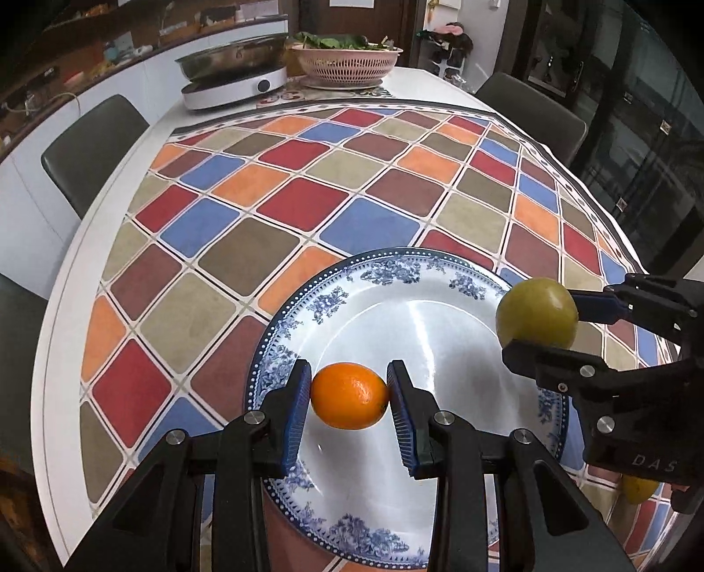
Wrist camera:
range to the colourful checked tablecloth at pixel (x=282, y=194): 25 centimetres
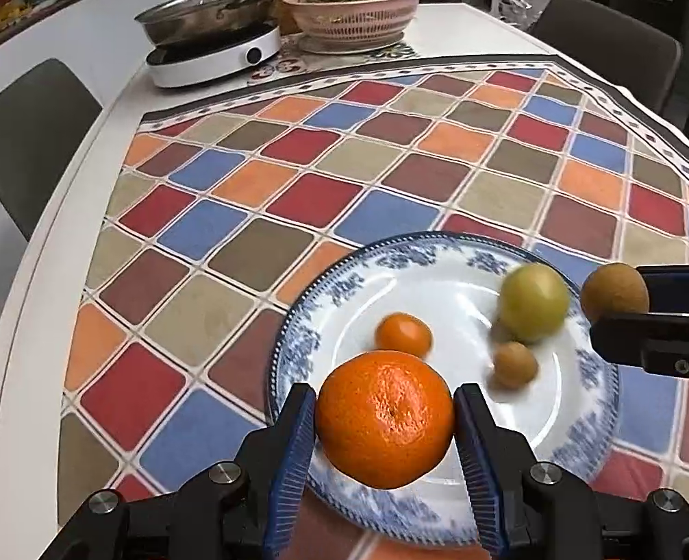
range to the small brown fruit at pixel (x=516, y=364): 22 centimetres
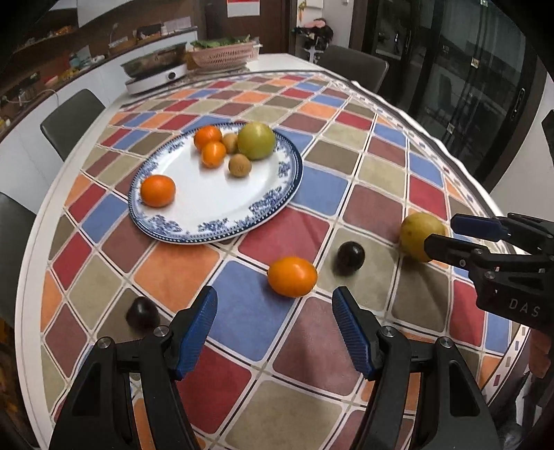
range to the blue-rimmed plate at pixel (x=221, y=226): 19 centimetres
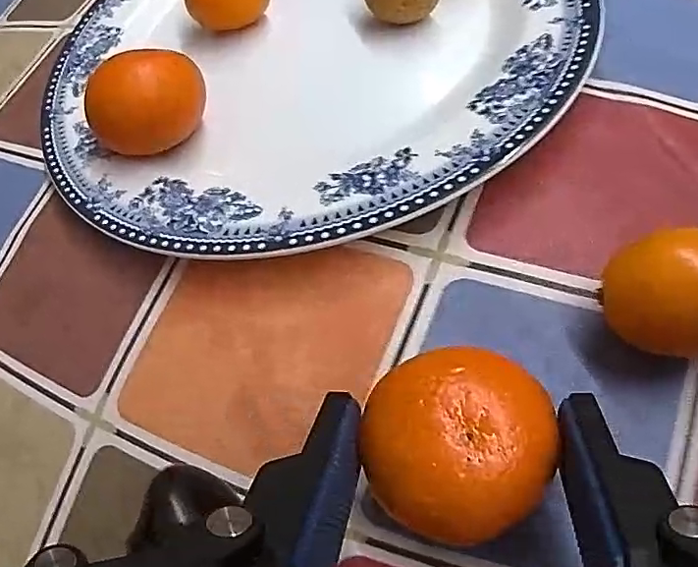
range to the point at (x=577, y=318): 15 centimetres
